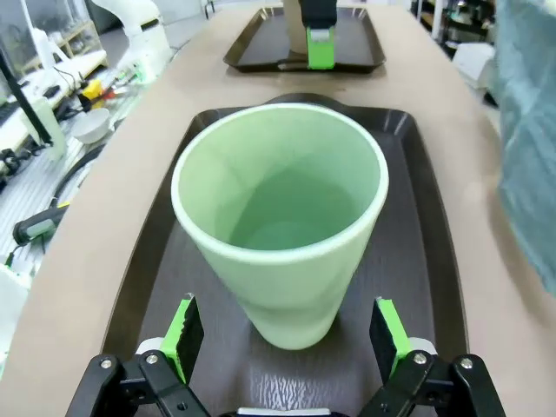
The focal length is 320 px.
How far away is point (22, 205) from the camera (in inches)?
23.18

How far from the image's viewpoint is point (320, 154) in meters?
0.155

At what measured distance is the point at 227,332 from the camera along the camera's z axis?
239 millimetres

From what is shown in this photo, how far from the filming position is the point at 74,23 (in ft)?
7.796

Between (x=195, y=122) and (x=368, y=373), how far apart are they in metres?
0.341

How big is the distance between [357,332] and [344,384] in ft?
0.141

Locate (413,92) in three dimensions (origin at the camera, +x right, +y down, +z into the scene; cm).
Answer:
(20.3, -18.9, 43.1)

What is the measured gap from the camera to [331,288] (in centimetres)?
13.1

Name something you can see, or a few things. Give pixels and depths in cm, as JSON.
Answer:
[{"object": "green tumbler", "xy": [282, 216], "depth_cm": 19.8}]

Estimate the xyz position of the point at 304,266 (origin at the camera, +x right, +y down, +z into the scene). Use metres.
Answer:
(0.008, 0.017, 0.103)

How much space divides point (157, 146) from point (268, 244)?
0.928 ft

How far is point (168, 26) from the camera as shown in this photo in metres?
3.511

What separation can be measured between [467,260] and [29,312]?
461 mm

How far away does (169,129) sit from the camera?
425 mm

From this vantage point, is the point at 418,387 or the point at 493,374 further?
the point at 493,374

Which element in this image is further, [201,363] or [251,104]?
[251,104]

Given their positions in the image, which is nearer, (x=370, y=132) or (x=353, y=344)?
(x=353, y=344)

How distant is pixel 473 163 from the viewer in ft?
1.084
